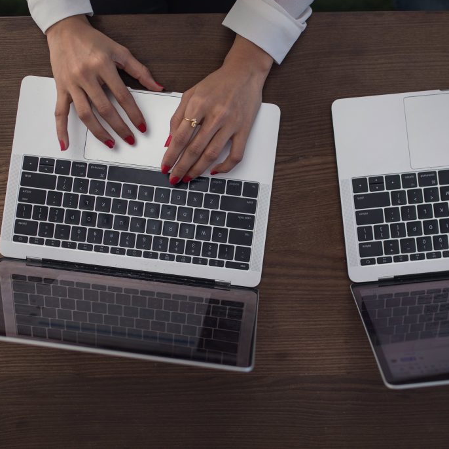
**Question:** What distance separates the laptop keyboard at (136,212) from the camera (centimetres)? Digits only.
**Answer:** 63.9

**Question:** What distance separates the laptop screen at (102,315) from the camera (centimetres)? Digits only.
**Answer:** 55.8

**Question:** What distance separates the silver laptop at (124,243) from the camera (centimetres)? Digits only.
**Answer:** 63.9

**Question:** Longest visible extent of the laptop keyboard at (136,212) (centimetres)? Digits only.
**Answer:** 26.4

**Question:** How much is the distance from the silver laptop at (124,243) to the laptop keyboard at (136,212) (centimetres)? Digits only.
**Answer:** 3.7

